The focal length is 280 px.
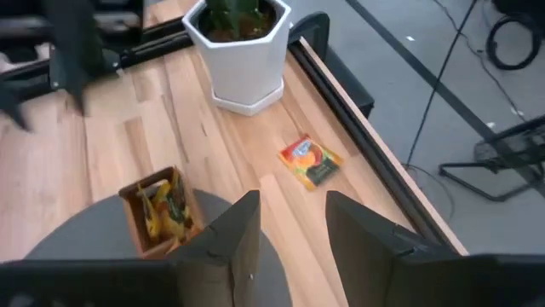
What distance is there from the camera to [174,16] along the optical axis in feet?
1.965

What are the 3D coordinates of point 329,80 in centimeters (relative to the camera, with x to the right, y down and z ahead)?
(10.2, -12.8, 47.2)

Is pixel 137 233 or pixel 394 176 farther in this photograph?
pixel 394 176

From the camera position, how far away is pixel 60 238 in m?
0.369

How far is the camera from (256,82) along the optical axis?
0.400 m

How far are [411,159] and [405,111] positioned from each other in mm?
287

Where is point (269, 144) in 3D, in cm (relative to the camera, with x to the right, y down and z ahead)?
(-0.1, -1.6, 42.6)

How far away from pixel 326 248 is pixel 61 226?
360mm

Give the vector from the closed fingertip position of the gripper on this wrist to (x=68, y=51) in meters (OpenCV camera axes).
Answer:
(-0.145, -0.088, 0.073)

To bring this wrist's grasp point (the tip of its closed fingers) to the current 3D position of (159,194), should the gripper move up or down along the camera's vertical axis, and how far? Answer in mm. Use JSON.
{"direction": "down", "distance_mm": 30}

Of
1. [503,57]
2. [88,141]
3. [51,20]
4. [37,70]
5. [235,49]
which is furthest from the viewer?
[503,57]

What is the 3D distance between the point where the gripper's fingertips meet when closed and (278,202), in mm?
274

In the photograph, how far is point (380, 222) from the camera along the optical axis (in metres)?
0.077

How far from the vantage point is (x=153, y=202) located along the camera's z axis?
348 millimetres

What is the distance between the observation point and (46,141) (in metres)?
0.455

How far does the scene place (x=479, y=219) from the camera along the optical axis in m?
1.158

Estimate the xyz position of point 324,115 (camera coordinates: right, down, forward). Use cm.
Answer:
(8.7, -6.4, 44.7)

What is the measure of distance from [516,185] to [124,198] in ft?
5.096

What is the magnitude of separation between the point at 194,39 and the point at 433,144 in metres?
1.332

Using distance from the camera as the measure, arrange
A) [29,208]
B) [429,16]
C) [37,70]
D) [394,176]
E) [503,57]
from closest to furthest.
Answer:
[394,176]
[29,208]
[37,70]
[503,57]
[429,16]

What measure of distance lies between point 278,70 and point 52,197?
38.4 centimetres

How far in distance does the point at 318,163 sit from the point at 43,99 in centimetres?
51.3

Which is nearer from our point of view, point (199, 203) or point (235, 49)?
point (235, 49)

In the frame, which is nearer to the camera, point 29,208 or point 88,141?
point 29,208

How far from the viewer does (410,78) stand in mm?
1565

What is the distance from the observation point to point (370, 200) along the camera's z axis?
0.372 metres

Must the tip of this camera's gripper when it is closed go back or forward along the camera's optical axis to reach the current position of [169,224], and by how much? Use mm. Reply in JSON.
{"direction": "forward", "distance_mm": 213}
